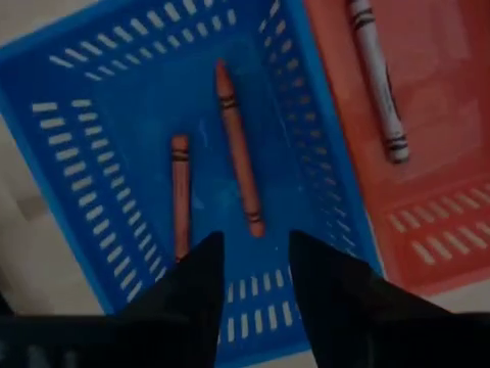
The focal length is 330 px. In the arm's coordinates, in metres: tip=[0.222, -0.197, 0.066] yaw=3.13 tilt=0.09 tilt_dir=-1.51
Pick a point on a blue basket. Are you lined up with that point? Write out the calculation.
Blue basket: at (77, 122)
Spot straight below the gripper: (251, 188)
Gap right in the image ≈ -0.084 m
Gap up in the image ≈ 0.037 m
Image right, in the arm's axes = (cos(yaw), sin(yaw)) = (cos(3.13), sin(3.13)) = (-1.000, 0.012)
Image up, in the arm's axes = (-sin(yaw), cos(yaw)) = (-0.012, -1.000)
Move = gap right × image right + gap up × image up = -0.084 × (-1.000, 0.012) + 0.037 × (-0.012, -1.000) = (0.084, -0.038) m
Goal = tip + move = (0.222, -0.197) + (0.084, -0.038) = (0.306, -0.235) m
Distance to move = √(0.084² + (-0.038)²) = 0.092 m
Lined up (within 0.02 m)? 0.092 ≥ 0.02, so no
